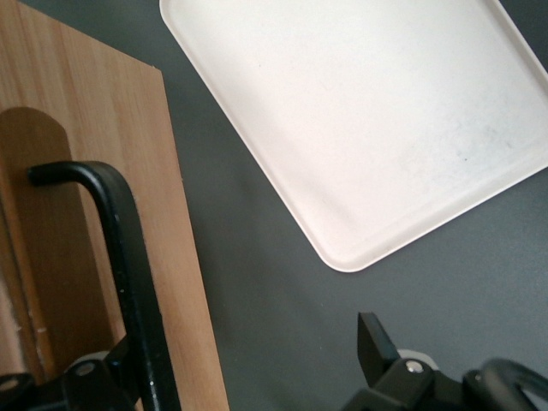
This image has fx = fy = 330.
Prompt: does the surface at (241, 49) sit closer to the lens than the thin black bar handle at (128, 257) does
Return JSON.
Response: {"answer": false}

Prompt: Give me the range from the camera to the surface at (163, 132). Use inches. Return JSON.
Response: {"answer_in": 8.6}

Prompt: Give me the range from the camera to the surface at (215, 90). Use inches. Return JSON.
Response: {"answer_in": 14.6}

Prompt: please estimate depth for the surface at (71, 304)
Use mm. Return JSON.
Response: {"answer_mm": 125}

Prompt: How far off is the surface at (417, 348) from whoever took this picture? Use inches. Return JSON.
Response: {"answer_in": 14.6}

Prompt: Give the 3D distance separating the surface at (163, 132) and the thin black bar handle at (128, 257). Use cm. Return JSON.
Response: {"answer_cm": 13.0}

